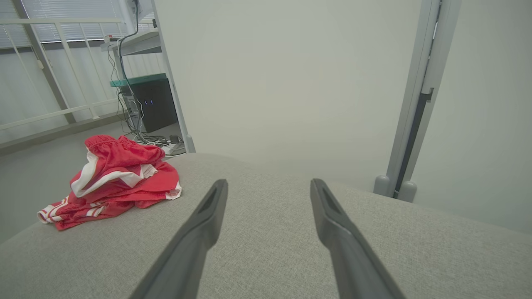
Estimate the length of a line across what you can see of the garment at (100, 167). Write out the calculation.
True size: about 13.9 cm
Edge pixels: (92, 137), (113, 216)
Size in the image = sqrt((113 - 92)^2 + (216 - 137)^2) = 82 px
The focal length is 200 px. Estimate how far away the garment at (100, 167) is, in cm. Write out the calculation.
Depth = focal length * true size / size in the image = 200 * 13.9 / 82 = 33.9 cm
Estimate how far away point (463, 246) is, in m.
0.248
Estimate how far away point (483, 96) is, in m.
0.431
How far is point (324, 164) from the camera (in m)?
0.740
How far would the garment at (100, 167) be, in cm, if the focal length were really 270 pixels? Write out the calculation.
Depth = focal length * true size / size in the image = 270 * 13.9 / 82 = 45.8 cm
